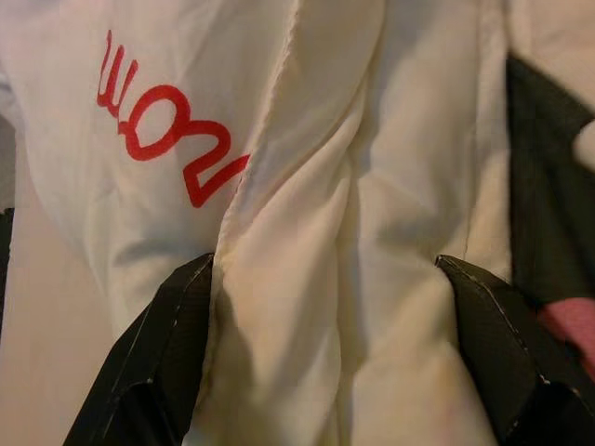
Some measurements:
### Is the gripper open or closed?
The gripper is open, with its fingers spread apart.

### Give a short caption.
Gripper at a rumpled pale cloth

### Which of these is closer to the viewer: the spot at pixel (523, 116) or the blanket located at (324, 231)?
blanket located at (324, 231)

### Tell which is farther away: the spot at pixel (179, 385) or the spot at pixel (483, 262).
spot at pixel (483, 262)

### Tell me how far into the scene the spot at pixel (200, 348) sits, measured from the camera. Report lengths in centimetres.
9.0

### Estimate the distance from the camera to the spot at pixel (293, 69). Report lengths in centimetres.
9.4

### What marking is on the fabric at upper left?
It has red lettering or symbols printed on it.

